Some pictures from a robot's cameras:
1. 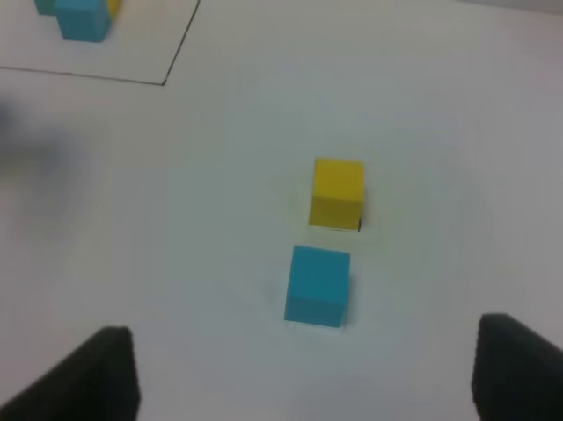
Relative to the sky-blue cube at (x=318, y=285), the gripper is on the left.
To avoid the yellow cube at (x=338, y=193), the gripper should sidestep left.
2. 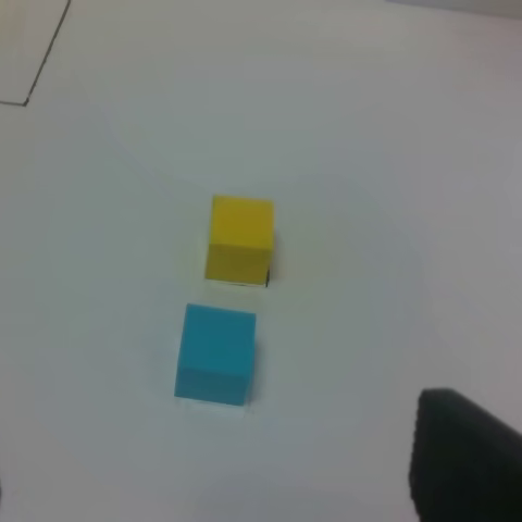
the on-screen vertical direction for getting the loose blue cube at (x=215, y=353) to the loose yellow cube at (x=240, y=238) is up
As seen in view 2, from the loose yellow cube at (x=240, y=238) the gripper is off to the left.
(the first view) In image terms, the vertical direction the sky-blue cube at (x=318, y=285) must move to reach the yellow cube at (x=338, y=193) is up.
